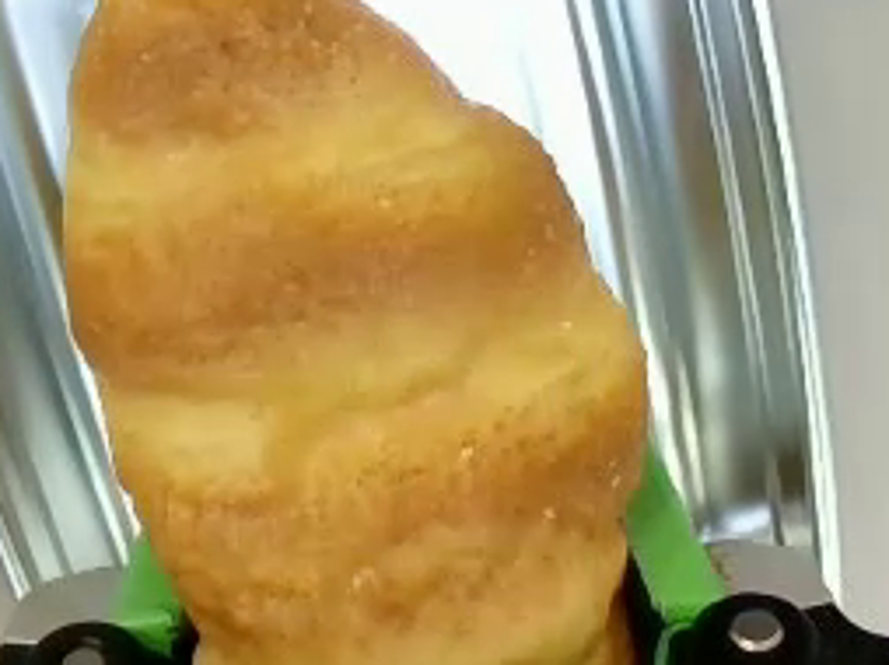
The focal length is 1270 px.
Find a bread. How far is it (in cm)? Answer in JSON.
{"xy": [369, 362], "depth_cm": 10.3}
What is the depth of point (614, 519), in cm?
11.0
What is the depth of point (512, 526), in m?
0.103
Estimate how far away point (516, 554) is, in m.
0.103
